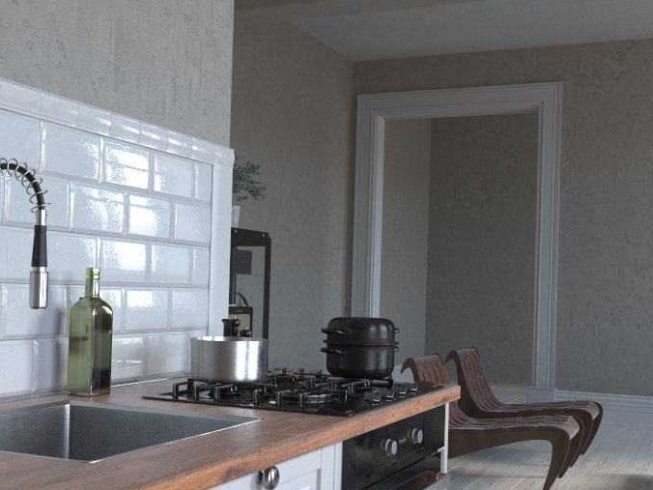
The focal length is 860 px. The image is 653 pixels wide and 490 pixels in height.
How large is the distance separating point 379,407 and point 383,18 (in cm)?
563

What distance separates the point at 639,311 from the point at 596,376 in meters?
0.66

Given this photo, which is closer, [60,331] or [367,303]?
[60,331]

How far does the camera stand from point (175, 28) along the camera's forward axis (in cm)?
243

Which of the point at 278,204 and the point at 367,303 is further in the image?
the point at 367,303

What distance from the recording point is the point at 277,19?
214 inches

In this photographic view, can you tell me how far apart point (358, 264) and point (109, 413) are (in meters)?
6.43

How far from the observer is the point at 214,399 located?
1.84 m

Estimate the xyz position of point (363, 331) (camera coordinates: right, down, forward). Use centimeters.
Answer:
(9, 21, 205)

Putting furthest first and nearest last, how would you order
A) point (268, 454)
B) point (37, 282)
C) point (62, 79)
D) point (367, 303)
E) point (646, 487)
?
point (367, 303) > point (646, 487) > point (62, 79) > point (37, 282) > point (268, 454)

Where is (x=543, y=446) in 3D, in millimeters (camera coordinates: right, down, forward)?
(1590, 1475, 6136)

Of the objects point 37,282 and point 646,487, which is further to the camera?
point 646,487

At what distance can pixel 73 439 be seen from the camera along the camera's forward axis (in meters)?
1.79

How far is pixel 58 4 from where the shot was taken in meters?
2.03

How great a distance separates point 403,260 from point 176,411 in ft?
26.3

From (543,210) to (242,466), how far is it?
6489 millimetres

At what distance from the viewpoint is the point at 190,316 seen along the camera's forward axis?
2.42 meters

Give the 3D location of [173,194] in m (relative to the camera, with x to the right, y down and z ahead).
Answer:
(-0.41, -0.13, 2.35)

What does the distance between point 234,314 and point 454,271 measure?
5.36 m

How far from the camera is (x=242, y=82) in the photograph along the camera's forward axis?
21.4ft

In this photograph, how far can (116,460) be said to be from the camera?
3.96ft

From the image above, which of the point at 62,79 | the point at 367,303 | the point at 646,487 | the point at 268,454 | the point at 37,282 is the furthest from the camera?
the point at 367,303

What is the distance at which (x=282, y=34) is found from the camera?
23.2 feet
